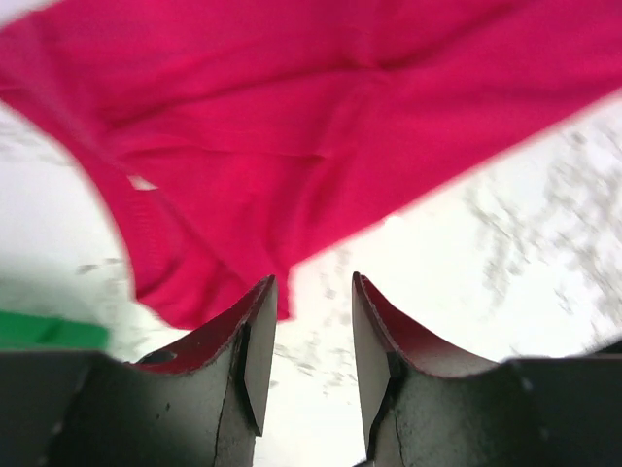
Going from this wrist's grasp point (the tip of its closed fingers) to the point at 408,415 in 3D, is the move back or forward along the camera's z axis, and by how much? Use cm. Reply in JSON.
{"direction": "back", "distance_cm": 9.2}

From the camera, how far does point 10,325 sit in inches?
10.61

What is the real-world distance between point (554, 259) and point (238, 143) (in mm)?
303

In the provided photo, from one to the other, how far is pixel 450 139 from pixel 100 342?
0.307 metres

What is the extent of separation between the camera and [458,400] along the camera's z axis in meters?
0.045

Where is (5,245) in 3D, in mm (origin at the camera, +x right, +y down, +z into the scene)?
(-225, 8, 271)

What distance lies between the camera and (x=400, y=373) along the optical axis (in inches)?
2.50

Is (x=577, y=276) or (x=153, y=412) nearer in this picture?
(x=153, y=412)

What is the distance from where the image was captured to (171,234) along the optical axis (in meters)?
0.282

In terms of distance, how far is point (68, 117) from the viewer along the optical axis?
23.3 centimetres

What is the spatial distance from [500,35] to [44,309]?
15.63 inches

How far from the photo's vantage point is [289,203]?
280 mm

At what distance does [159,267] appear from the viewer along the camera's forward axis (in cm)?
28.9

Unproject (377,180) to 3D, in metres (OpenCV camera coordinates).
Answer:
(0.046, -0.041, 0.286)

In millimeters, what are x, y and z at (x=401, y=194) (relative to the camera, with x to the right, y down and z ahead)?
(66, -32, 294)

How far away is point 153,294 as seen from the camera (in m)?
0.289

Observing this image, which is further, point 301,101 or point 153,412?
point 301,101

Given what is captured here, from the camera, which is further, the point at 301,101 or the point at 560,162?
the point at 560,162

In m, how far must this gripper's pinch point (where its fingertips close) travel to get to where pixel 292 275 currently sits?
0.163

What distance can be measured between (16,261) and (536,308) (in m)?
0.449

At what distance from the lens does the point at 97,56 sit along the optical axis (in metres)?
0.228

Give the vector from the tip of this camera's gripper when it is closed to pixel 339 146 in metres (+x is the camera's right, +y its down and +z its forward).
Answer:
(0.018, -0.081, 0.118)

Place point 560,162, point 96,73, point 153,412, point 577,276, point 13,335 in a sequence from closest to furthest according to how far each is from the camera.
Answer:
point 153,412 → point 96,73 → point 13,335 → point 560,162 → point 577,276

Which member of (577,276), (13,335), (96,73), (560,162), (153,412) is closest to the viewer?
(153,412)

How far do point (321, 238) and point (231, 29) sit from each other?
0.155m

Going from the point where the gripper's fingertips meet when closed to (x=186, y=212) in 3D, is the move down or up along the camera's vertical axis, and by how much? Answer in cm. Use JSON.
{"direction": "up", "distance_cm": 3.4}

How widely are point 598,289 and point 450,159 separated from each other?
224 mm
